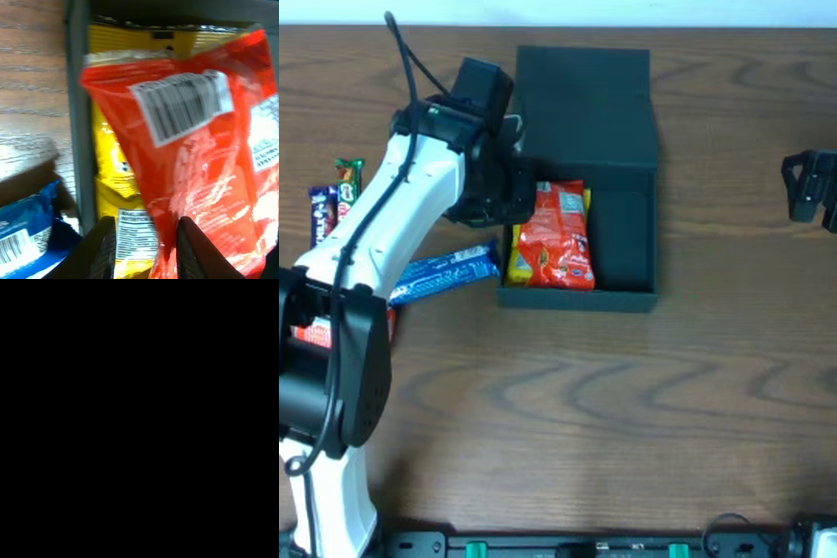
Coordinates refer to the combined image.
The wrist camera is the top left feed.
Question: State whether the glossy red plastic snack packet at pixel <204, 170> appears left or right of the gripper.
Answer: right

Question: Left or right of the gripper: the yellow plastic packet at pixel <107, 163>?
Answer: left

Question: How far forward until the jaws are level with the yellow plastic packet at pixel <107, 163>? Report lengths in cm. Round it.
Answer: 4

